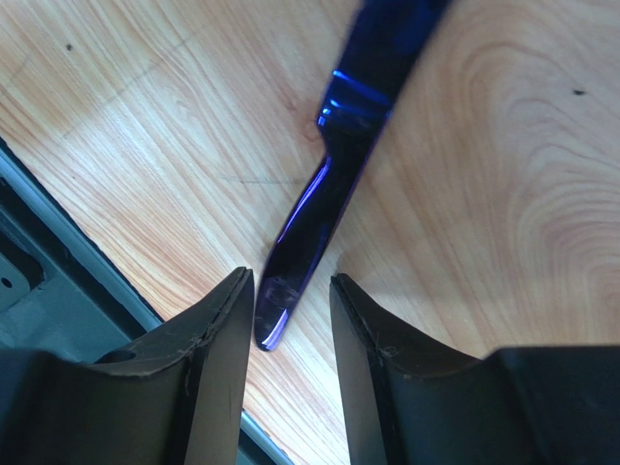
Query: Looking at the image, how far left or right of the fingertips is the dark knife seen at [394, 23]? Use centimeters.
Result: right: 2.6 cm
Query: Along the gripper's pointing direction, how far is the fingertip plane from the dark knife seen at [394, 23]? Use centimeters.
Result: 2.3 cm
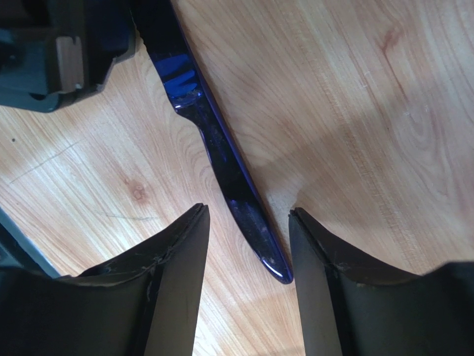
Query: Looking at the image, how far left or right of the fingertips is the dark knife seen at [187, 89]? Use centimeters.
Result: left: 2.6 cm
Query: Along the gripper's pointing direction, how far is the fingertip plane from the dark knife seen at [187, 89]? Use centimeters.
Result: 3.6 cm
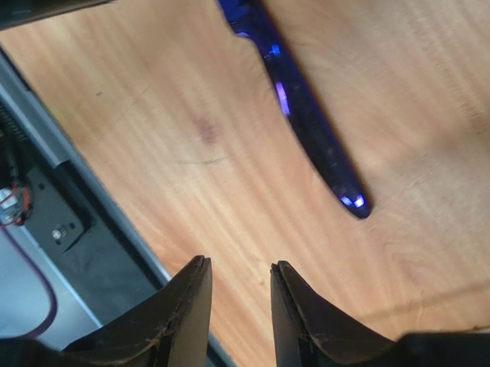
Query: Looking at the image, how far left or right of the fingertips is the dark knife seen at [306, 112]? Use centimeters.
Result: right: 3.1 cm
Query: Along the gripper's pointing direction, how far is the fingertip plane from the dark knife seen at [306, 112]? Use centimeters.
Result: 7.5 cm
